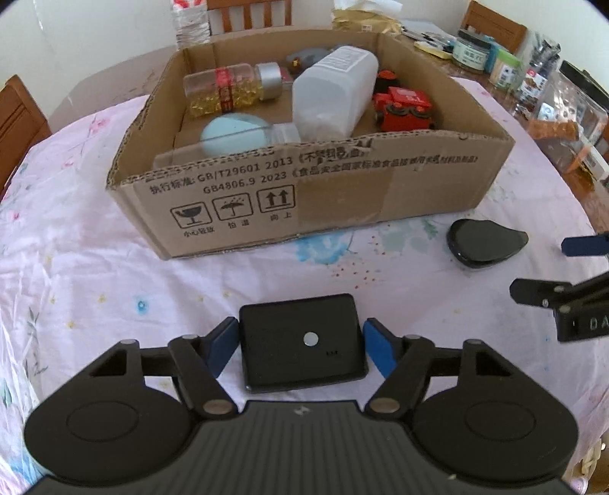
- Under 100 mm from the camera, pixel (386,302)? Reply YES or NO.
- NO
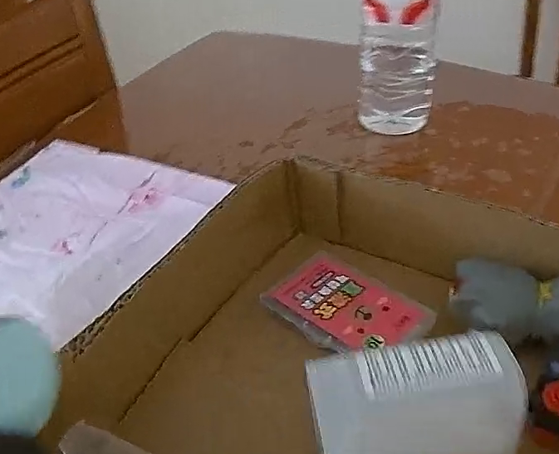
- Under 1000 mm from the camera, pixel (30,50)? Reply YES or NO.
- YES
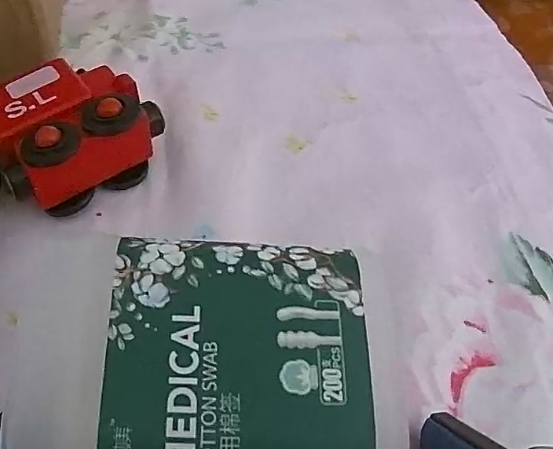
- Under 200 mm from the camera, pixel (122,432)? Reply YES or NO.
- YES
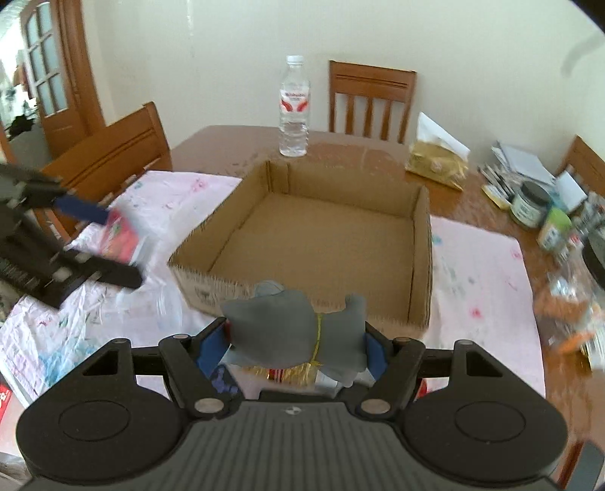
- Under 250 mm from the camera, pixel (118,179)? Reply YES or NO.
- NO
